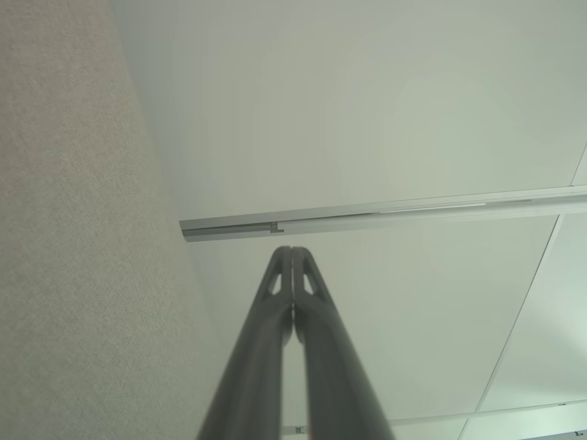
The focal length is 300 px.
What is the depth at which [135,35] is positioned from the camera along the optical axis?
54.3cm

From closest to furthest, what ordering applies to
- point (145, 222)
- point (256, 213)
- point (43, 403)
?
1. point (43, 403)
2. point (145, 222)
3. point (256, 213)

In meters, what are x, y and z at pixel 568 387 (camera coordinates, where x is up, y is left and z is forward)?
(-0.726, -1.191, 1.186)

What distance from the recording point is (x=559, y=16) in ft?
1.812

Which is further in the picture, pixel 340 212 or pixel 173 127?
pixel 340 212

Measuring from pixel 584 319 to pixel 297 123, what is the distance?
1.210 meters

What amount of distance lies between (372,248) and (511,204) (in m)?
0.372

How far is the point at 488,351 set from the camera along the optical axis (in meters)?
1.034

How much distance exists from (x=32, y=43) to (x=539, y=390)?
1.782 metres

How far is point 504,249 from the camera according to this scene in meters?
0.823

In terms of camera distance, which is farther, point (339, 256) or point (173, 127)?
point (339, 256)

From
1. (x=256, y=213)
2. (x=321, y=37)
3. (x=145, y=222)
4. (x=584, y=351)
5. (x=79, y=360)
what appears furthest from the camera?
(x=584, y=351)

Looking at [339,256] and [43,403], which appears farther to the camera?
[339,256]

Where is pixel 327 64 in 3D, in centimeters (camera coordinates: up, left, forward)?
(30.5, -6.8, 59.3)

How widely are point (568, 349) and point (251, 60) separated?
1462 millimetres

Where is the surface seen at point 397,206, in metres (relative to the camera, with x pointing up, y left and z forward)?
(0.035, -0.265, 0.752)

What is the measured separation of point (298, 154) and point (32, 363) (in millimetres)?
588

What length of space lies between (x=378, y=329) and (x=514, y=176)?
583 mm

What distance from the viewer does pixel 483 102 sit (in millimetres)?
636

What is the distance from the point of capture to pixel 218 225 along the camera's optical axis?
2.466ft

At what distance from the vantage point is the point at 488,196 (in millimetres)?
739

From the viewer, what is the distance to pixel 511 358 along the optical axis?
1059mm

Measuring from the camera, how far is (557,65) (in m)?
0.599
